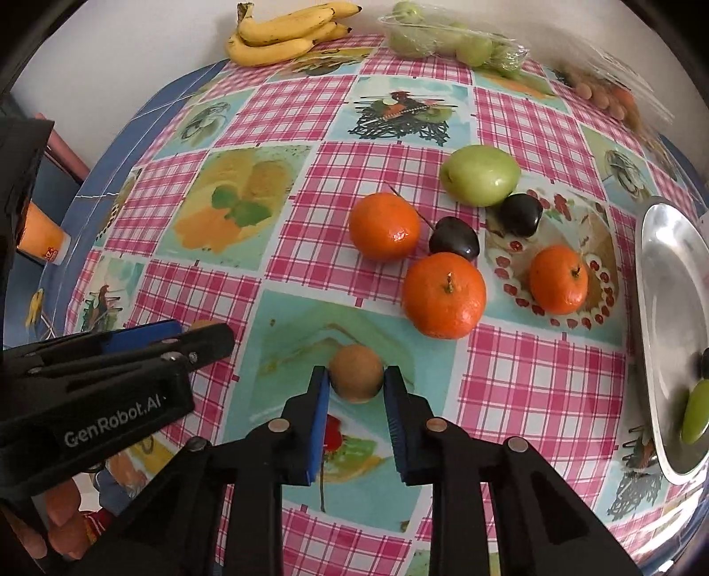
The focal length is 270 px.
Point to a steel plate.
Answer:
[668,283]

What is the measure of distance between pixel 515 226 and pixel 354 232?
0.317 ft

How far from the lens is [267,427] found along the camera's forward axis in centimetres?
7.7

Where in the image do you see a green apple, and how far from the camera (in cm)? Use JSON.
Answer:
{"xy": [480, 175], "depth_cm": 12.7}

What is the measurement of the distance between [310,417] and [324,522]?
85 mm

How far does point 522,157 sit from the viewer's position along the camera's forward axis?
16.3 centimetres

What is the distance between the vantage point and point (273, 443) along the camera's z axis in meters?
0.070

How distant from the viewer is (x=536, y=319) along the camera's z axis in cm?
13.0

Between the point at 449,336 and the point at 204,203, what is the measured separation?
0.696 feet

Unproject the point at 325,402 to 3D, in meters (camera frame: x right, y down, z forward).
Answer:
(-0.011, 0.039, 0.102)

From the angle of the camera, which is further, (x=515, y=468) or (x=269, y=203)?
(x=269, y=203)

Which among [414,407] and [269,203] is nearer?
[414,407]

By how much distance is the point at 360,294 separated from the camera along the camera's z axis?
15.0 cm

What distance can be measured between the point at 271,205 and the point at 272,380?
120 millimetres

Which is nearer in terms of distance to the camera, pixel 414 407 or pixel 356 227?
pixel 414 407

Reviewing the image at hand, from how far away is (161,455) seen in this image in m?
0.134

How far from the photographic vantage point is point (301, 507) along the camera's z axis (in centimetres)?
11.7

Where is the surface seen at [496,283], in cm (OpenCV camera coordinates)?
(8.2, -1.2, 14.0)

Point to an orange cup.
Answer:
(40, 236)

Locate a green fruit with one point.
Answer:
[696, 412]

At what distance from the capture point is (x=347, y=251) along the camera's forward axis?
0.522 ft
